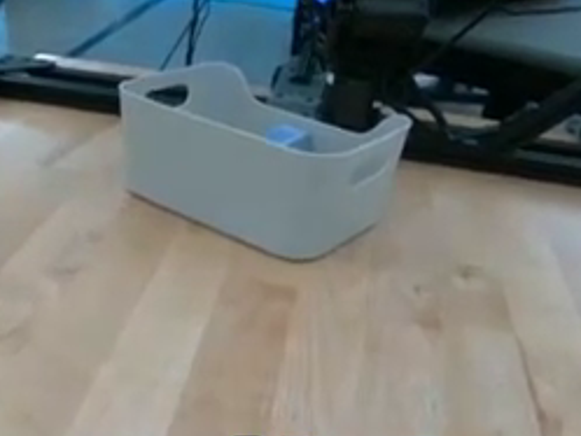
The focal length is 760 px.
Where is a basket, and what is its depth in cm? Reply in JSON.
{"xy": [271, 176], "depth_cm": 51.0}
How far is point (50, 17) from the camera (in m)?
4.601
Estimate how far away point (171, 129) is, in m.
0.550
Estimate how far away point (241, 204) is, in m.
0.538
